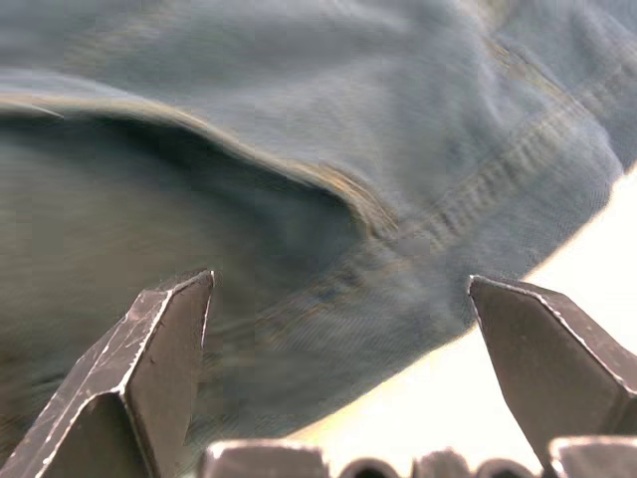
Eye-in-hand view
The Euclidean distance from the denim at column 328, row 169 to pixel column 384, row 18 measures 73 millimetres.
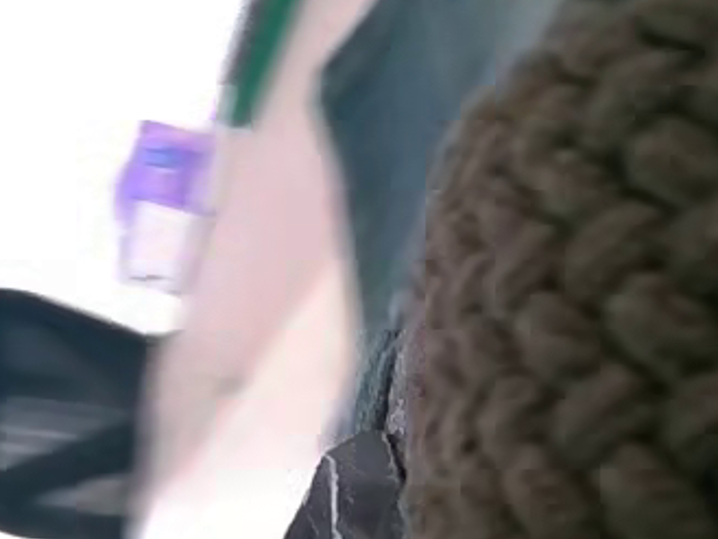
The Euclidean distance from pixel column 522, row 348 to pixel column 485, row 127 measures 19 millimetres.
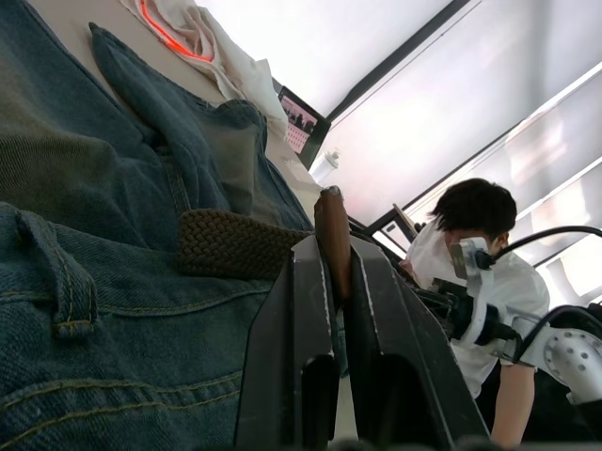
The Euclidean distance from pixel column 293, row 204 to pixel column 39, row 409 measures 414 millimetres.
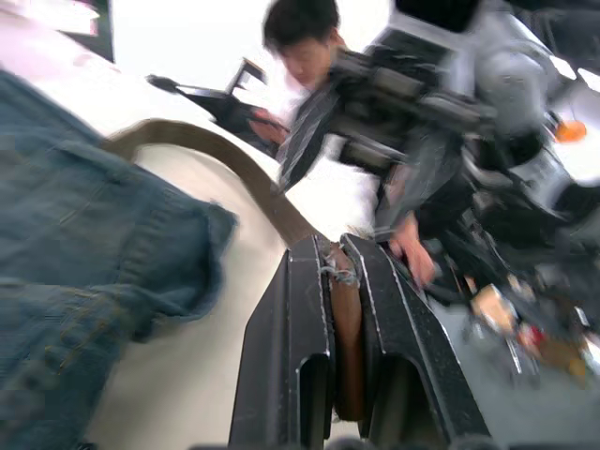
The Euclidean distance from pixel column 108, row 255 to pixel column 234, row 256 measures 115 millimetres.
